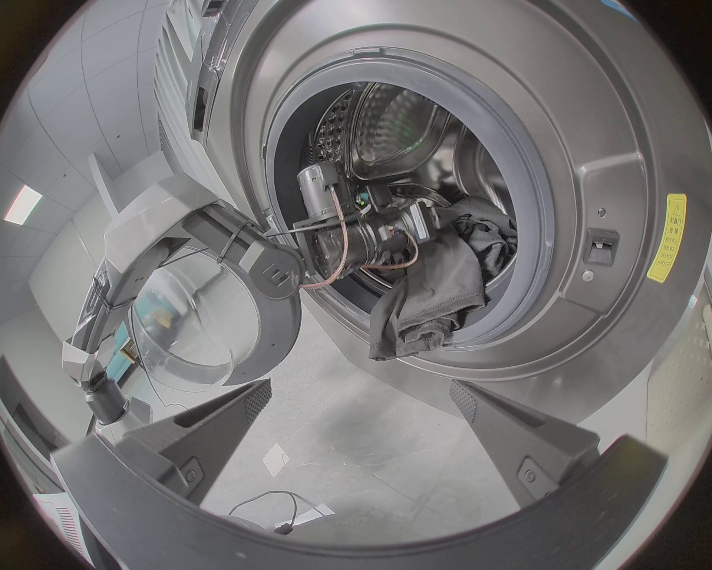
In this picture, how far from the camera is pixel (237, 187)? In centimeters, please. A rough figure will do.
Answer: 29cm.
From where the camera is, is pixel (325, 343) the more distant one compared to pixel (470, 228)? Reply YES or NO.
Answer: YES.
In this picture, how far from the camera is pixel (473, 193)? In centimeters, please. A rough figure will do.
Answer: 31cm.
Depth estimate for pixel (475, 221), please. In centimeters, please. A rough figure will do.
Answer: 27cm.
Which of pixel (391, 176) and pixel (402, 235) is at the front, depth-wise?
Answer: Pixel (402, 235).
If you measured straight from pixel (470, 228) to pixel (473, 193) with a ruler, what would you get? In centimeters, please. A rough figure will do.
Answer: 9cm.
